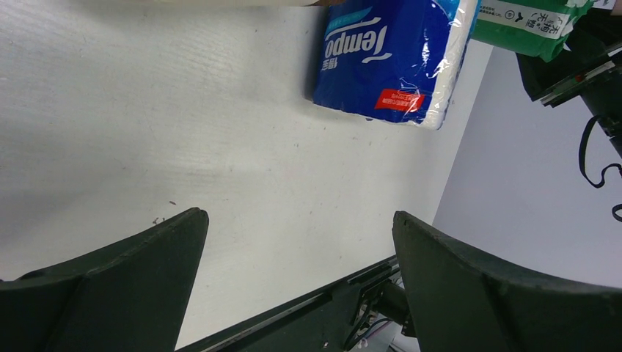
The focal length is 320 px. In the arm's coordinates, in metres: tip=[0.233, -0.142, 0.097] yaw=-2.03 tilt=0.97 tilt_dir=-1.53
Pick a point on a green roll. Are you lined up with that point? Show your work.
Green roll: pixel (525, 26)
Where the gripper would land if lowered vertically: (187, 164)
Offset right in the picture ≈ 0.271 m
Offset up in the picture ≈ 0.078 m
Picture right, in the arm's axes = (cos(yaw), sin(yaw)) = (cos(-2.03), sin(-2.03)) = (-0.443, -0.896)
Picture up, in the arm's axes = (-sin(yaw), cos(yaw)) = (0.896, -0.443)
Move = offset right × picture right + offset up × picture up = 0.271 × (-0.443, -0.896) + 0.078 × (0.896, -0.443) = (-0.050, -0.277) m
Goal = tip + move = (0.233, -0.142) + (-0.050, -0.277) = (0.183, -0.419) m
Distance to move = √((-0.050)² + (-0.277)²) = 0.281 m
Lined up (within 0.02 m)? 0.281 ≥ 0.02, so no
